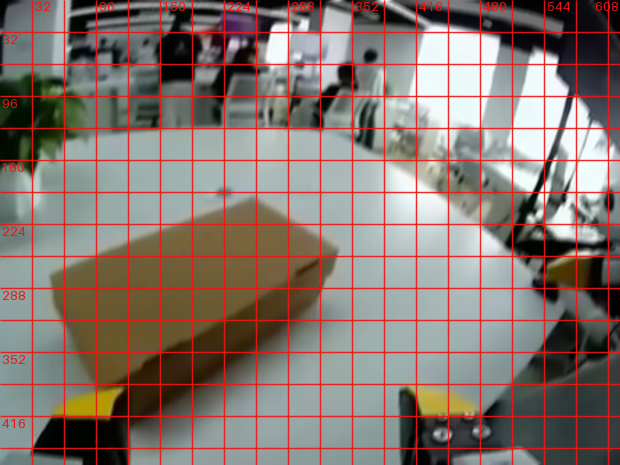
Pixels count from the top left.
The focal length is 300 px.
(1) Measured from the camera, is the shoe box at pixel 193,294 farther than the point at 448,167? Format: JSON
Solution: {"value": false}
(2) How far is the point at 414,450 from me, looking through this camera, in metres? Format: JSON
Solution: {"value_m": 0.07}
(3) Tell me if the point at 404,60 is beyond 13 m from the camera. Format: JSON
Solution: {"value": false}
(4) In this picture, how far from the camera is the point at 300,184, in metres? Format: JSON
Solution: {"value_m": 0.74}
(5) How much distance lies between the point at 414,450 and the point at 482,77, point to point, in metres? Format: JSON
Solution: {"value_m": 5.67}
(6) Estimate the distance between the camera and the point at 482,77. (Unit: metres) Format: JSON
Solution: {"value_m": 4.06}
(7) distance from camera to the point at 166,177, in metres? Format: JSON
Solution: {"value_m": 0.64}
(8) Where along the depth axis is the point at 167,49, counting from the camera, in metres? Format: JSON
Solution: {"value_m": 2.21}
